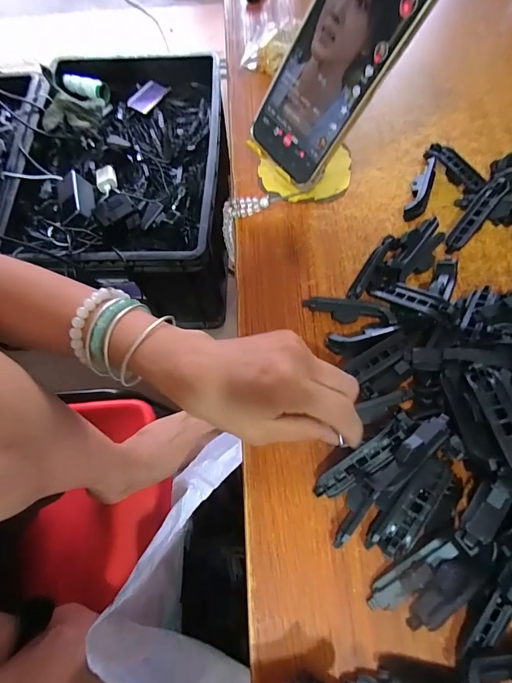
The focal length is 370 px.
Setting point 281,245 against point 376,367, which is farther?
point 281,245

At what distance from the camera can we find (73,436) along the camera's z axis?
0.969ft

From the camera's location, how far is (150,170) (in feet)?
2.81

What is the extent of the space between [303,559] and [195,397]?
13.5 centimetres

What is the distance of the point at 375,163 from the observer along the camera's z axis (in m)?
0.38

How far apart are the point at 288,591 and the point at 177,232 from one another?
27.28 inches

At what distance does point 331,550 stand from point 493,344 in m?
0.18

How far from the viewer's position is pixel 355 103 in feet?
0.95

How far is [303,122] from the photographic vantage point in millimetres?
318

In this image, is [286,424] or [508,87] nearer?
[286,424]

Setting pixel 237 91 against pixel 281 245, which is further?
pixel 237 91

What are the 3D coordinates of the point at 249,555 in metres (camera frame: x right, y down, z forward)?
(-0.005, 0.146, 0.242)

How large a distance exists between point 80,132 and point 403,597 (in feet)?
3.40

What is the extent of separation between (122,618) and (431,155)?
1.796 feet

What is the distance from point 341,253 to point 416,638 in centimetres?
29.3

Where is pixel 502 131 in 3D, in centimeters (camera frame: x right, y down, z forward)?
(26.2, -22.2, 39.8)

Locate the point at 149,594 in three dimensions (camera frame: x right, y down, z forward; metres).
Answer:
(-0.119, 0.284, 0.398)

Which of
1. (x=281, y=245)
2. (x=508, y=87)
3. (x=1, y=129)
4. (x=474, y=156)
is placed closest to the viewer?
(x=281, y=245)

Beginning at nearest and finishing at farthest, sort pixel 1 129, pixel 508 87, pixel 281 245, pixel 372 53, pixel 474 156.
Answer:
pixel 372 53, pixel 281 245, pixel 474 156, pixel 508 87, pixel 1 129

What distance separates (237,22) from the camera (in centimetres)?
50.7

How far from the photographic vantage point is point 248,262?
34.1 cm

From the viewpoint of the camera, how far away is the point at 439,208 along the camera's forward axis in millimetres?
360

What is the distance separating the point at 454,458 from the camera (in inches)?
10.00
